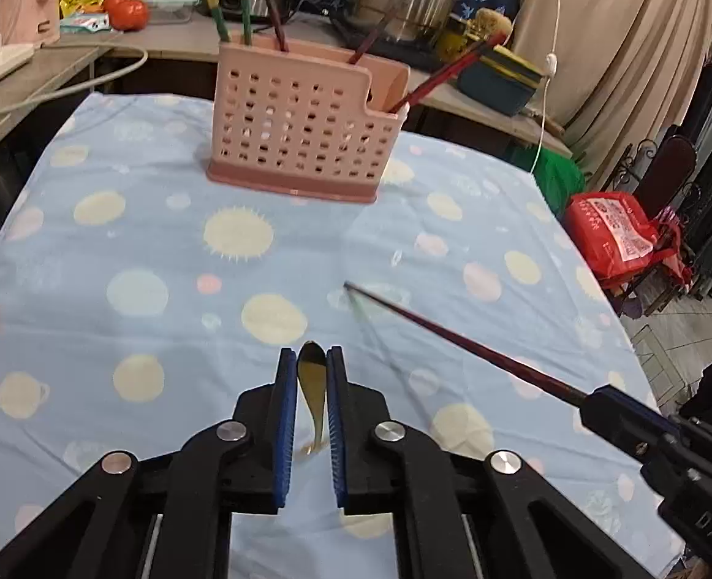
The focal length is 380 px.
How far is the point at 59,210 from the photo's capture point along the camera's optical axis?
0.266m

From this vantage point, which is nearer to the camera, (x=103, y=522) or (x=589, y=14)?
(x=103, y=522)

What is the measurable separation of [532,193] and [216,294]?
0.545m

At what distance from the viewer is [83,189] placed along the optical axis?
291 millimetres

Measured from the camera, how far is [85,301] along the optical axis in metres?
0.225

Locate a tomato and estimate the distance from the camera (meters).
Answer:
(127, 13), 0.505 meters

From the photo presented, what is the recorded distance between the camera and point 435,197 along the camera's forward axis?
1.499 ft

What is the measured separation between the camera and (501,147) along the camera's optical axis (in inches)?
36.36

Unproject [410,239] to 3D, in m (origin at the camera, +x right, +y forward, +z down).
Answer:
(0.056, 0.384, -0.051)

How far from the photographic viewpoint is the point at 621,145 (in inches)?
42.49

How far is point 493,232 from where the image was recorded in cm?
44.6

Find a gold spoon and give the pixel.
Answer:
(314, 396)

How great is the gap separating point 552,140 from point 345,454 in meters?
1.006

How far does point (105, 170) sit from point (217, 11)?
205 mm

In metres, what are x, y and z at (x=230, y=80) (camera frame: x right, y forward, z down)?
(-0.107, 0.282, -0.184)

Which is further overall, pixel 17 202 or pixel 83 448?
pixel 17 202

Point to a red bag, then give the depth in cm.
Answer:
(617, 237), 93.9 cm

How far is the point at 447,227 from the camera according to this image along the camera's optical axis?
0.421m

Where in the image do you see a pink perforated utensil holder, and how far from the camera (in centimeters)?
[304, 132], 32.9 centimeters

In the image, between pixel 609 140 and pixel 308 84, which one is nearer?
pixel 308 84

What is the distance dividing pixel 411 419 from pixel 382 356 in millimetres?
53
